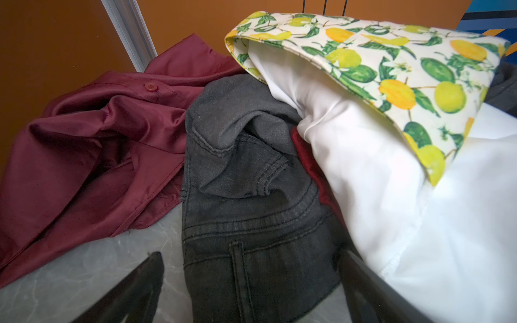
Gripper-view vertical move to the lemon-print cloth @ <421, 72>: up
gap fingertips the fabric @ <433, 239> (centimetres): 11.0
forward gap from the fingertips along the gripper's pointing direction to the lemon-print cloth @ <421, 72> (centimetres): 7.0
lateral move to align with the lemon-print cloth @ <421, 72> (centimetres): right 11.5
